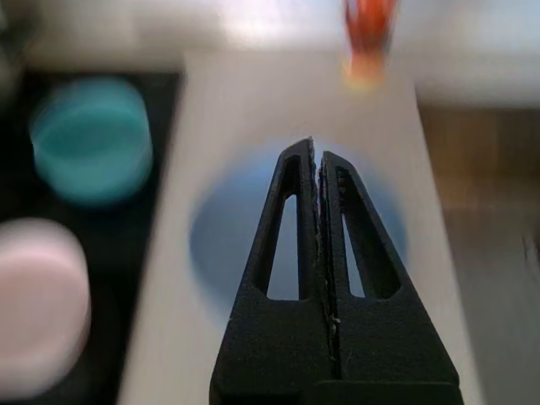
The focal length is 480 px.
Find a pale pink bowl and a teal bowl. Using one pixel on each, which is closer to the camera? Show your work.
Pale pink bowl: at (8, 310), depth: about 42.3 cm
Teal bowl: at (89, 130), depth: about 53.2 cm
Depths: 42.3 < 53.2
Answer: pale pink bowl
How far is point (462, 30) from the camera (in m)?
0.653
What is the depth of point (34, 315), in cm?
42.1
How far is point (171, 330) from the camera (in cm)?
42.1
